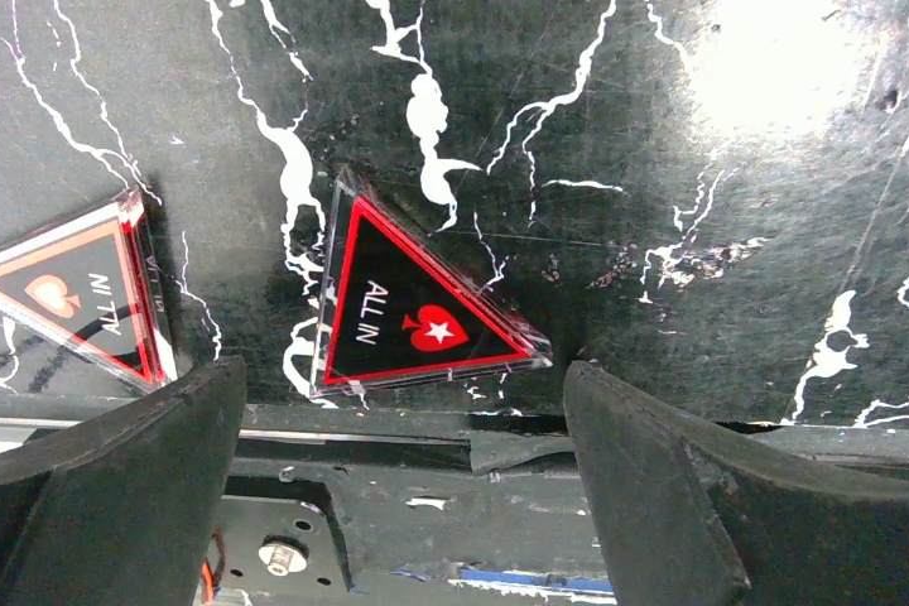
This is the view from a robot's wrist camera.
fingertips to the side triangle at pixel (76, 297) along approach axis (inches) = 0.7
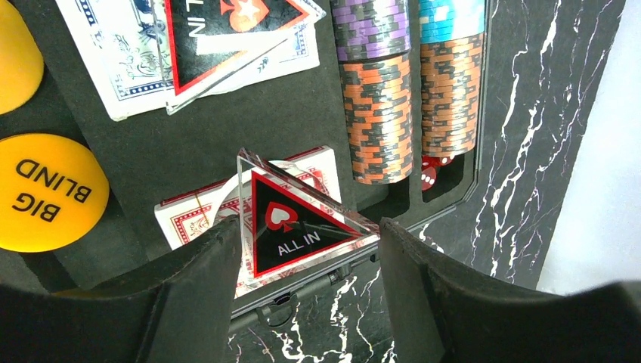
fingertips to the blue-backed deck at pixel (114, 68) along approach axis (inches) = 1.0
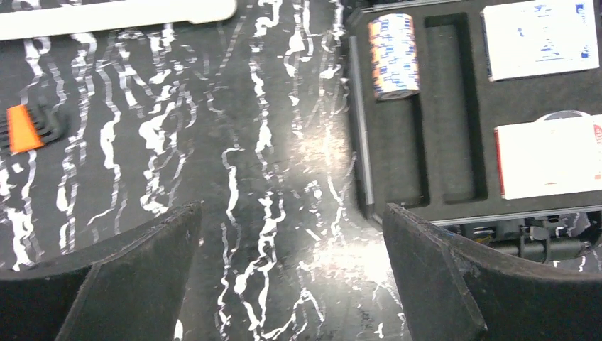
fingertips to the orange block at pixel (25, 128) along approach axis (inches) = 6.8
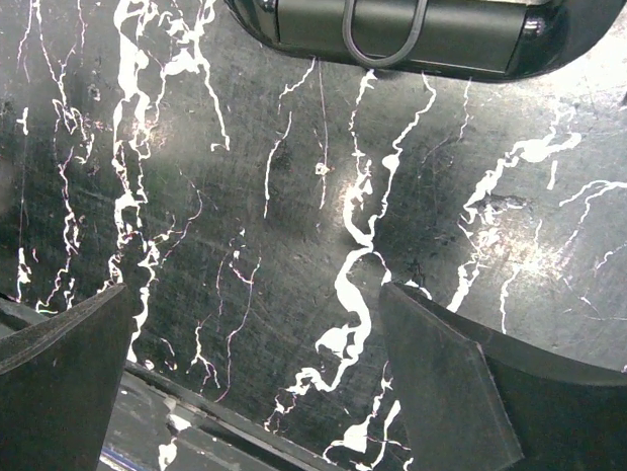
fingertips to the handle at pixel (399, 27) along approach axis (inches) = 3.1
